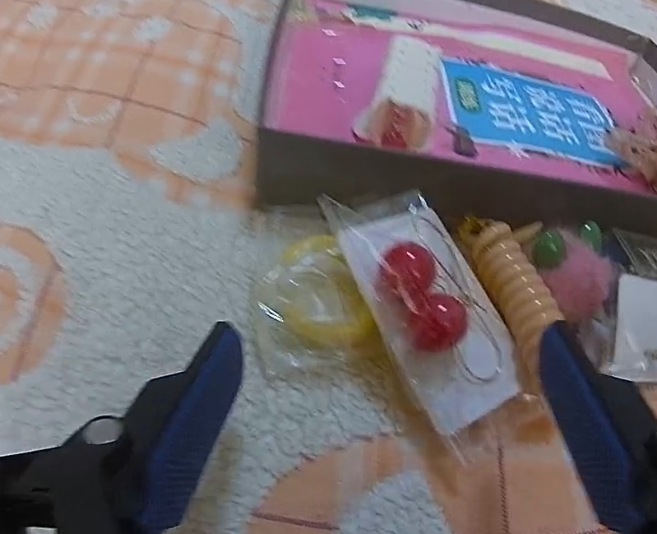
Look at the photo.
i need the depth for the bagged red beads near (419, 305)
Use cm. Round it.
14 cm.

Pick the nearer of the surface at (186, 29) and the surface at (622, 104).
The surface at (186, 29).

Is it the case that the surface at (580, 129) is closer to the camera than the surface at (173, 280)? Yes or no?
No.

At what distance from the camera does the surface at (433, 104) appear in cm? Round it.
20 cm.

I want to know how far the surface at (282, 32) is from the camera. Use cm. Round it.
24 cm.

